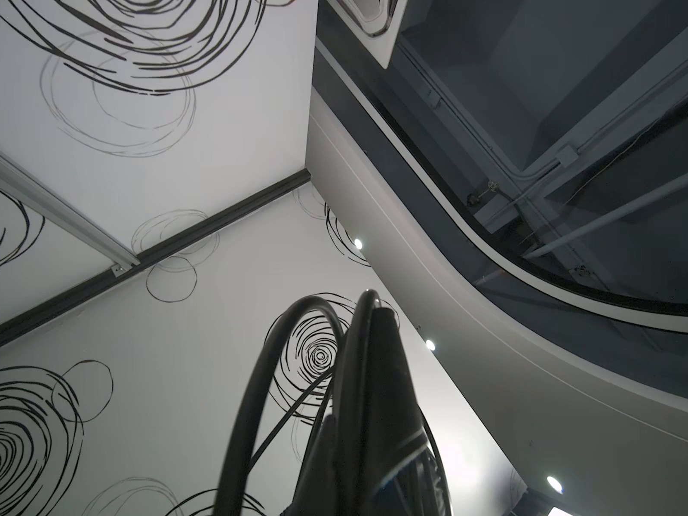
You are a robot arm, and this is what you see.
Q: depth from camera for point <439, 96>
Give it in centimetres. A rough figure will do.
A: Estimated at 217 cm.
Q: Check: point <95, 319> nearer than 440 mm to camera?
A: no
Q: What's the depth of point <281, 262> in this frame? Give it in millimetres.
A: 814 mm.
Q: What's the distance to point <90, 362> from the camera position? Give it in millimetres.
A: It's 662 mm away.
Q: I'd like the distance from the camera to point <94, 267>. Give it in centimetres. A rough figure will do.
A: I'd say 68 cm.
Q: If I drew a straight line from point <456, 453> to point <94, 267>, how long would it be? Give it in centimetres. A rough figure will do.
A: Approximately 96 cm.
